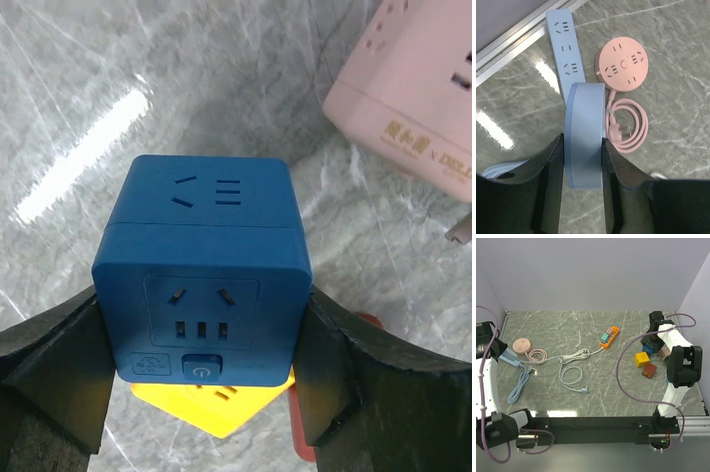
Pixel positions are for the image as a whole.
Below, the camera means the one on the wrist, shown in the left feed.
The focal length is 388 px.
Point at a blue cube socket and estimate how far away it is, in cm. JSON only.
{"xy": [201, 226], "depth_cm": 11.0}
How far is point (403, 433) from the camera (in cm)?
5.7
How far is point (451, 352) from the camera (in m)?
0.240
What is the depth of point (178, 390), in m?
0.182
